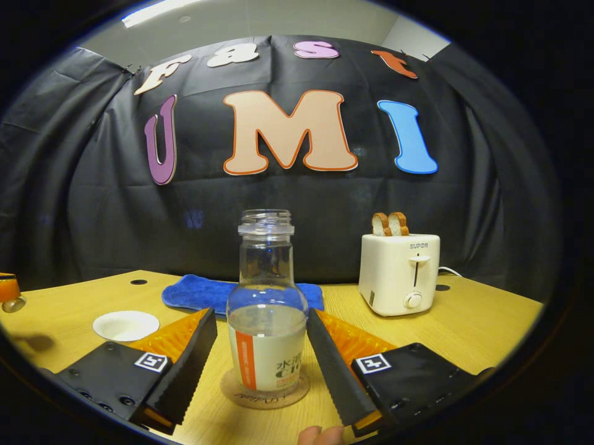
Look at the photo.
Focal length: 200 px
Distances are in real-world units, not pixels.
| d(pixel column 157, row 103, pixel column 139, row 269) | 720 millimetres |
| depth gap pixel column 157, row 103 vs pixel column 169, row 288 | 131 millimetres |
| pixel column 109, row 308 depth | 228 millimetres |
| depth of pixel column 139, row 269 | 512 millimetres |
